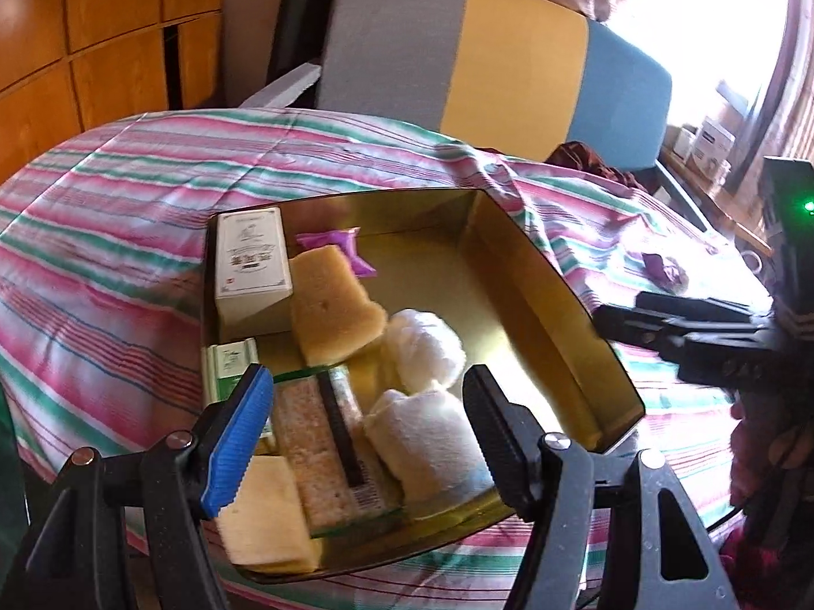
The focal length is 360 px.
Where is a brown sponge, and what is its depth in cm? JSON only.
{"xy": [334, 317], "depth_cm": 22.2}
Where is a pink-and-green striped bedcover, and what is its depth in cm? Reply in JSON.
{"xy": [72, 273], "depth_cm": 27.5}
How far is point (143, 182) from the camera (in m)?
0.396
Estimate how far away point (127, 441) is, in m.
0.182
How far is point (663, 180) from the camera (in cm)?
82.0
